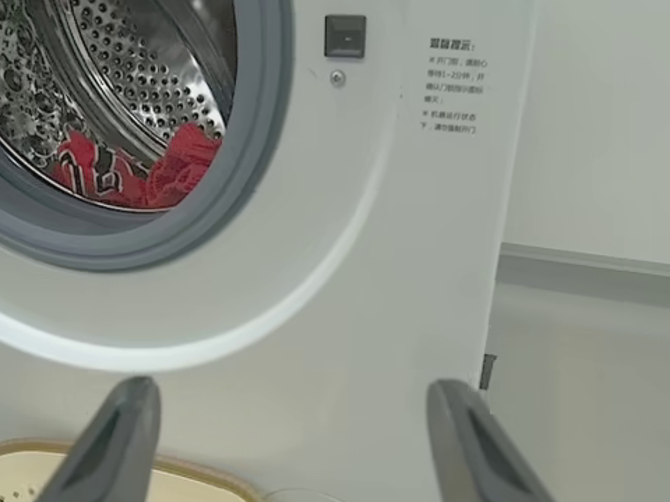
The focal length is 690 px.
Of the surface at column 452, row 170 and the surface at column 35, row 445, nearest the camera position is the surface at column 452, row 170.
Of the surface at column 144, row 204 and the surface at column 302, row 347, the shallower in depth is the surface at column 302, row 347.
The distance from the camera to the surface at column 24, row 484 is 53.0 centimeters.
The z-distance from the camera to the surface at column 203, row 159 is 51.4 centimeters.
